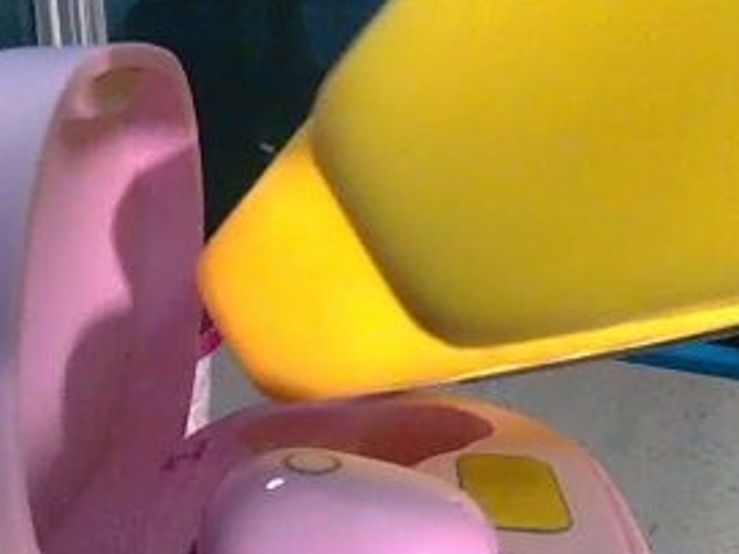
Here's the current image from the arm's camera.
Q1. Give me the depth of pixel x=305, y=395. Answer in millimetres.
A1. About 94 millimetres.

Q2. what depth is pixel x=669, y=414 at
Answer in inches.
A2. Approximately 24.2 inches.

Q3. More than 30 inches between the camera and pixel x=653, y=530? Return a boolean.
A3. False

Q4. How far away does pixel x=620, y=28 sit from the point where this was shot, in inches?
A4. That's 1.8 inches.

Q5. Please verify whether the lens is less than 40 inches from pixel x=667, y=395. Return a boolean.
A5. True

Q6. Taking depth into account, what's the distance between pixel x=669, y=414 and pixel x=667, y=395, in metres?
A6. Estimated: 0.024 metres.

